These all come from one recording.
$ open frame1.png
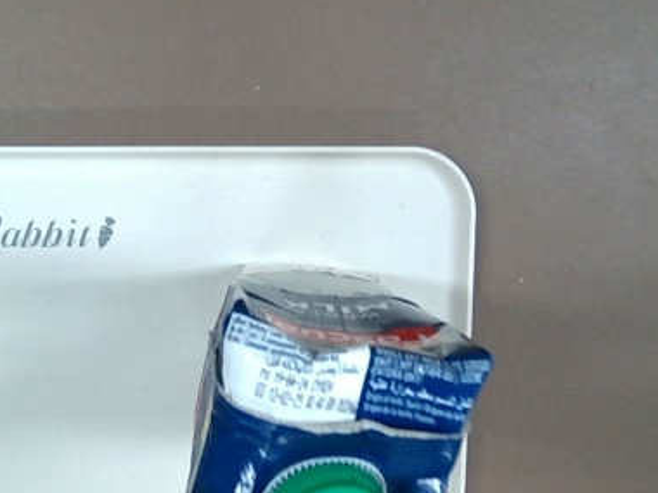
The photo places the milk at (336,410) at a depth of 153 millimetres.
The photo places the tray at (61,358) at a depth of 352 millimetres.
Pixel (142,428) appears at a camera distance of 357 millimetres.
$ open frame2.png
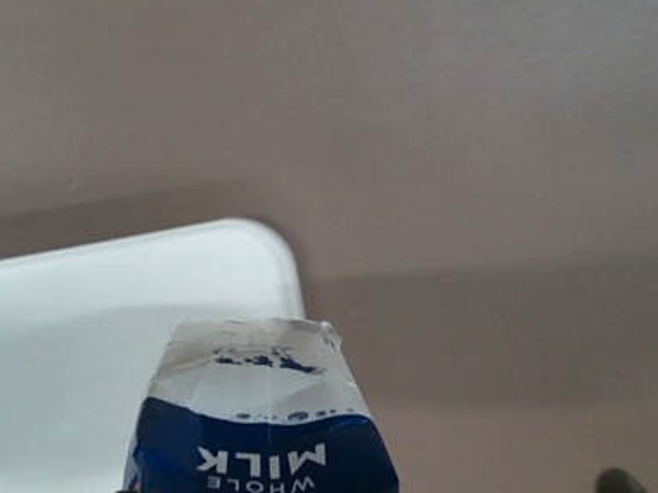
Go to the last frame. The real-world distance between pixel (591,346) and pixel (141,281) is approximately 268 millimetres.
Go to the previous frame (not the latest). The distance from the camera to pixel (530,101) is 354 millimetres.
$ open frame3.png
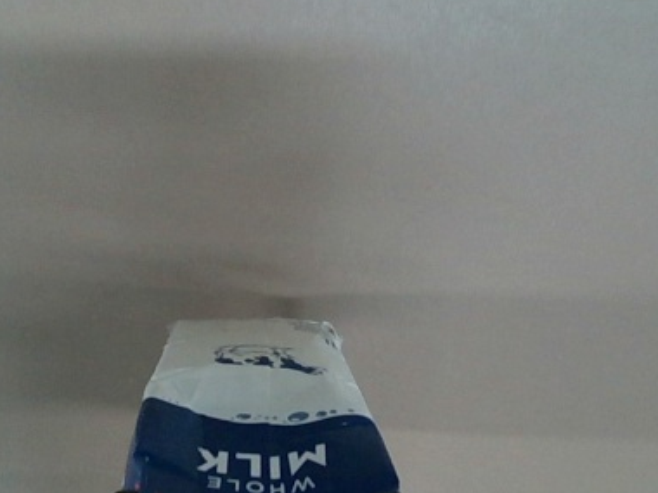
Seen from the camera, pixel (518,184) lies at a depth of 326 millimetres.
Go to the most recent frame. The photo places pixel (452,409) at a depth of 366 millimetres.
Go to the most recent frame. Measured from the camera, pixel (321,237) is 333 millimetres away.
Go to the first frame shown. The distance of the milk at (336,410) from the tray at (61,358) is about 247 millimetres.
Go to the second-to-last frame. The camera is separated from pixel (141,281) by 373 millimetres.
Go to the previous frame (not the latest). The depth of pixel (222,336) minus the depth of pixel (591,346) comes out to -209 millimetres.
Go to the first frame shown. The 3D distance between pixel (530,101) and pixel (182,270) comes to 202 millimetres.
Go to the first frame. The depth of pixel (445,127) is 353 millimetres.
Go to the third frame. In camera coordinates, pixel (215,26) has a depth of 301 millimetres.
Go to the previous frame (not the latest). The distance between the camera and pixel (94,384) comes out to 383 millimetres.
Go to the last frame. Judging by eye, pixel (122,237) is 332 millimetres from the camera.
